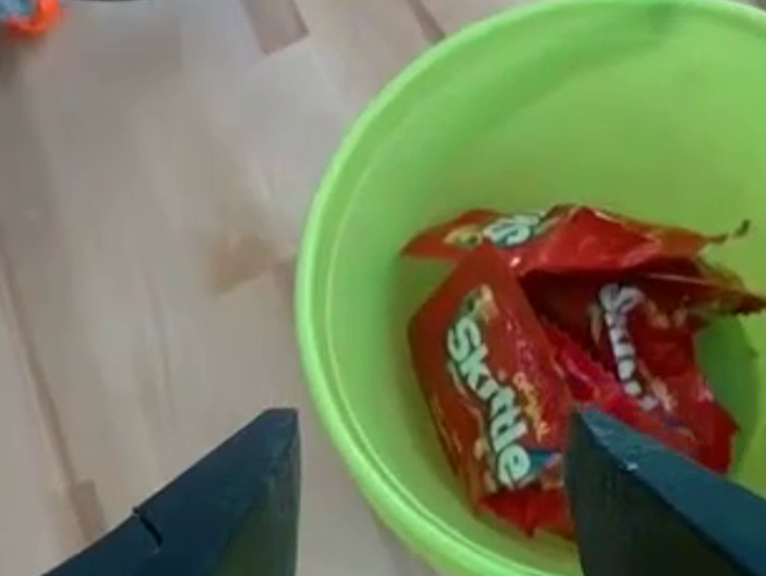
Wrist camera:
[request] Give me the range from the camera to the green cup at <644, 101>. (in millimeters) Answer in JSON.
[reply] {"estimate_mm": 227}
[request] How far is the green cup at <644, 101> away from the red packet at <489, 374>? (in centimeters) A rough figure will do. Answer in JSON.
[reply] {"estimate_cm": 9}
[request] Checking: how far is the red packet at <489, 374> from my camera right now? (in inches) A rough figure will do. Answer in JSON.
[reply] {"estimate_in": 9}
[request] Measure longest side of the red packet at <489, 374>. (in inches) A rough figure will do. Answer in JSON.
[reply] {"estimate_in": 3}
